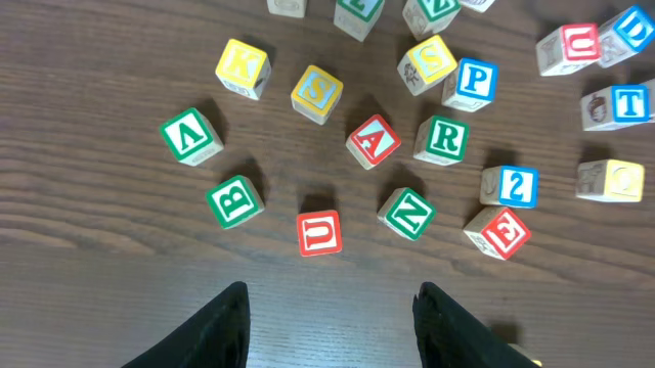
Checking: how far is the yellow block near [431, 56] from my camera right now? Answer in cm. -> 25.4 cm
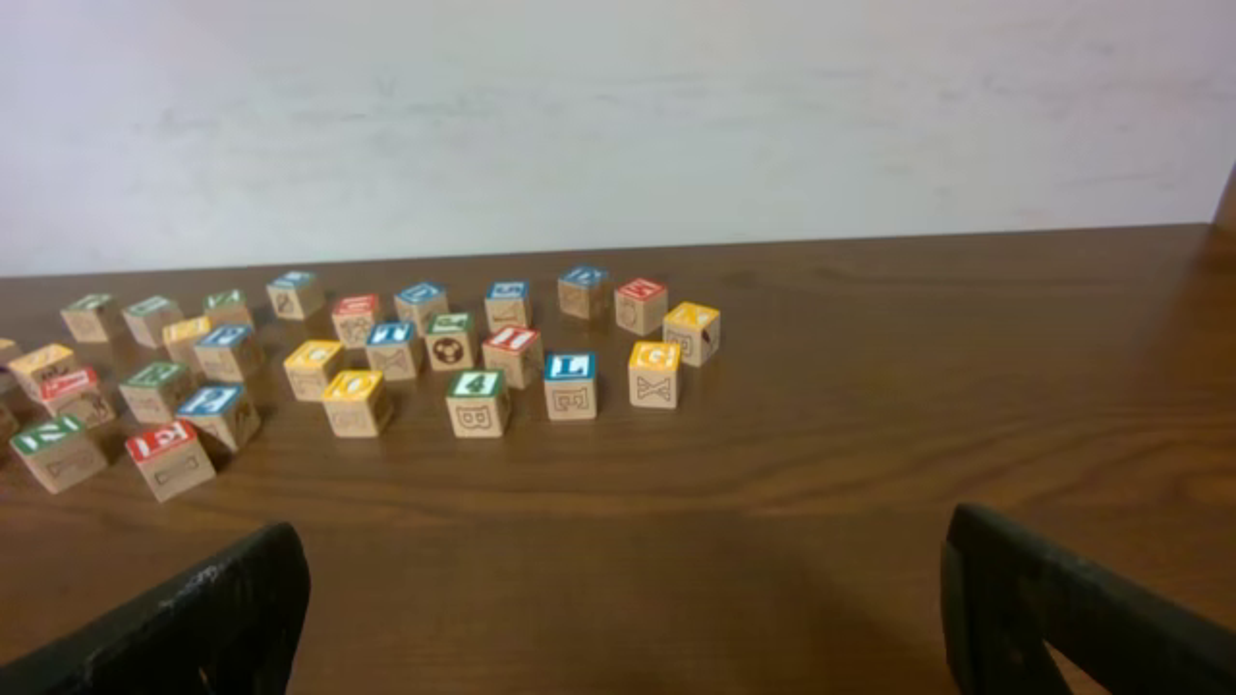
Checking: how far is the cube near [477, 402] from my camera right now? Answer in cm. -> 37.2 cm
